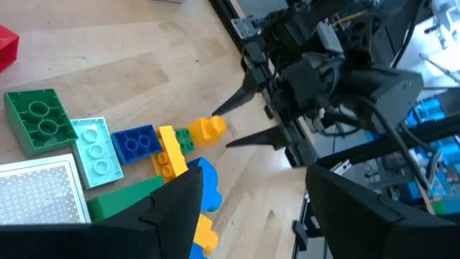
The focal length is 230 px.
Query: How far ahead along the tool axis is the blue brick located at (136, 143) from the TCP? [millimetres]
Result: Approx. 123 millimetres
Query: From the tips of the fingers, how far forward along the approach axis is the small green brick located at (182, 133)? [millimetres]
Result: Approx. 177 millimetres
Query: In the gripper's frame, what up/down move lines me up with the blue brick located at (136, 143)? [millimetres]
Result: 37 millimetres down
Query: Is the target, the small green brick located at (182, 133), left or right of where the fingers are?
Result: Left
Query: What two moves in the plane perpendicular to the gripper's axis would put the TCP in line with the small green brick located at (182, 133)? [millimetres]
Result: 72 millimetres to the left, then 46 millimetres down
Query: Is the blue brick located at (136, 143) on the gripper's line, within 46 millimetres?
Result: Nope
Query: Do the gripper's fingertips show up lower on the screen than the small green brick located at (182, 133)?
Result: Yep
